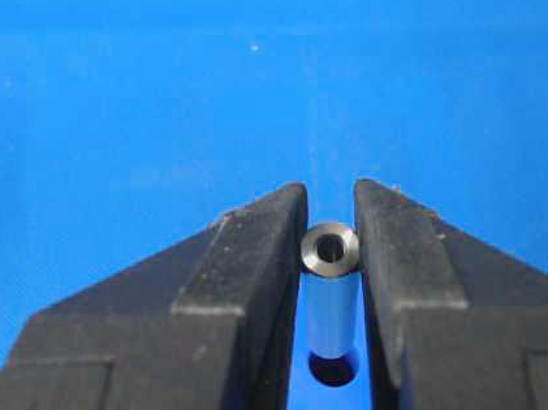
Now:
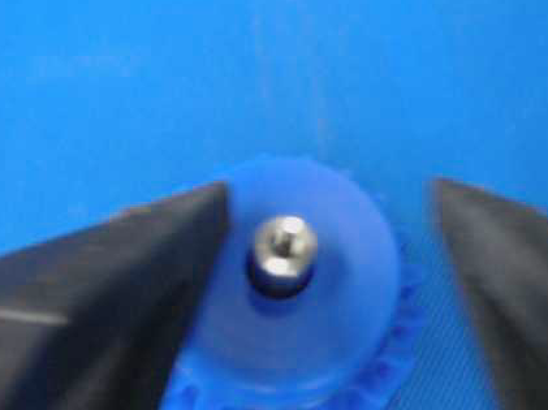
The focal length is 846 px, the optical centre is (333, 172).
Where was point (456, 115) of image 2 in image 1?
hidden
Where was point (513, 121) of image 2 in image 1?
hidden
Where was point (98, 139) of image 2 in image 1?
hidden
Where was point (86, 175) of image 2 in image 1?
hidden
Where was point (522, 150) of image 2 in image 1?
hidden
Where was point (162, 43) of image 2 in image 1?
[210, 198]
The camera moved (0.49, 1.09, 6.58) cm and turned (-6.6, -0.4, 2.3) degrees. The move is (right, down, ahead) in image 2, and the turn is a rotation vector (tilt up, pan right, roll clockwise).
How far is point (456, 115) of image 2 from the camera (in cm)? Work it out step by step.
Same point in image 1: hidden, so can't triangulate
Depth by eye ≈ 21.6 cm
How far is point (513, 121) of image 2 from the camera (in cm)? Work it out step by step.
Same point in image 1: hidden, so can't triangulate
Depth by eye ≈ 21.7 cm
